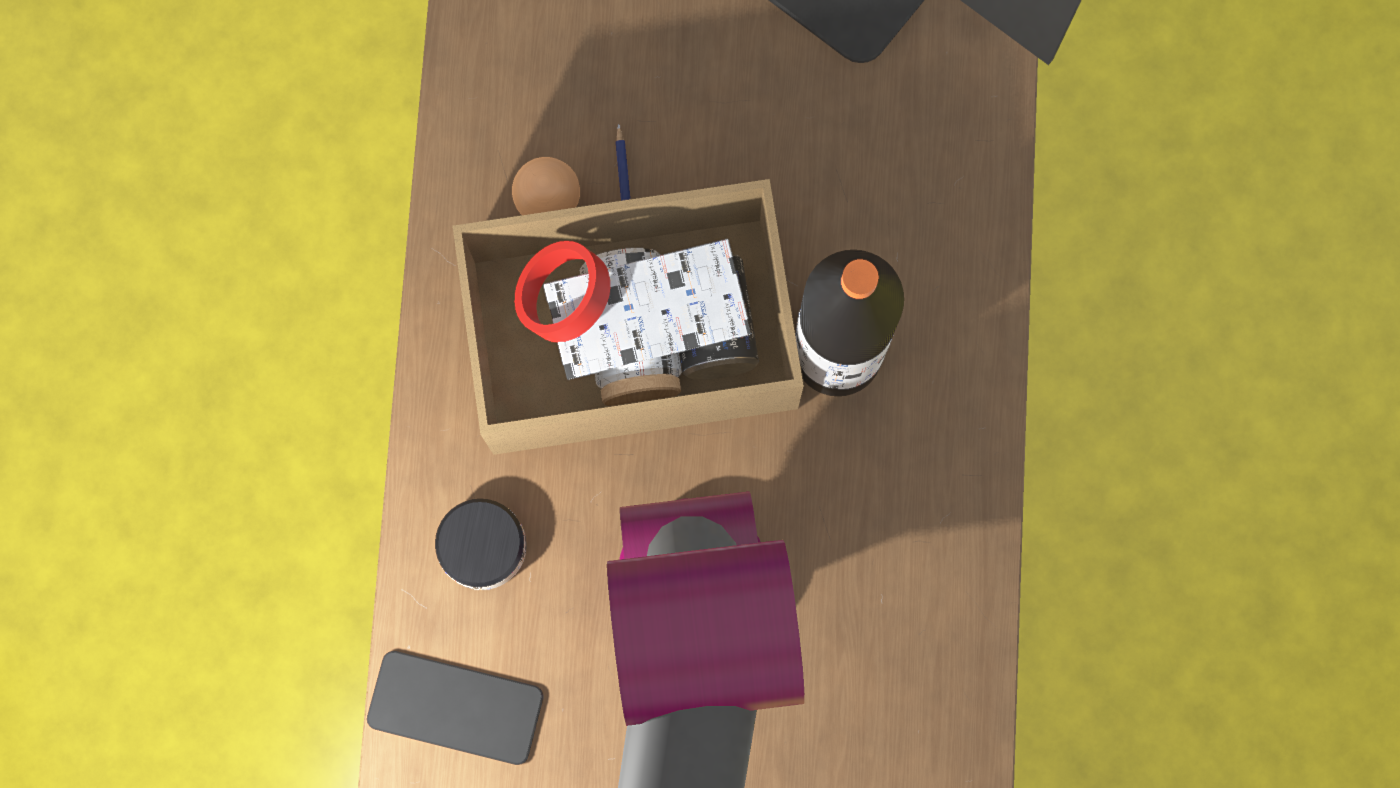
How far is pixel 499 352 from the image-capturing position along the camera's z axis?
6.738ft

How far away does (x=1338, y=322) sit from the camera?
297.1 centimetres

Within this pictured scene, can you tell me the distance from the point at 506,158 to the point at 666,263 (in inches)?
9.53

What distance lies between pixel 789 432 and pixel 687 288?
0.189 m

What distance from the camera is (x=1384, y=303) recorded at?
9.763ft

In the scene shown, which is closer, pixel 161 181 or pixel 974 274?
pixel 974 274

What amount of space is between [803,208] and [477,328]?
35.3 cm

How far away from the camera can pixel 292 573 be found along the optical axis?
2.910 metres

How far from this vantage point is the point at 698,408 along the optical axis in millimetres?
1959

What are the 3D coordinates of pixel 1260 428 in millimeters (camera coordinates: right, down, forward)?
(788, 49, 2943)

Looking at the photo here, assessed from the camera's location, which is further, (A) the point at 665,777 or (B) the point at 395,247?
(B) the point at 395,247

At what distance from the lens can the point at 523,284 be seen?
1964mm

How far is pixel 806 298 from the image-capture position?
182.3 cm

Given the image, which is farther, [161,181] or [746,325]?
[161,181]

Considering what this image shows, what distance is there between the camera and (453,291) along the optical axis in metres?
2.068

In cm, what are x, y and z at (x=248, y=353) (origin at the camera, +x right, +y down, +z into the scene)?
(-64.0, -5.7, 296.8)

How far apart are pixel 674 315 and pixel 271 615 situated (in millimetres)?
1167

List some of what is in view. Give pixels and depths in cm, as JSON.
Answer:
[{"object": "box", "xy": [654, 309], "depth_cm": 195.4}]
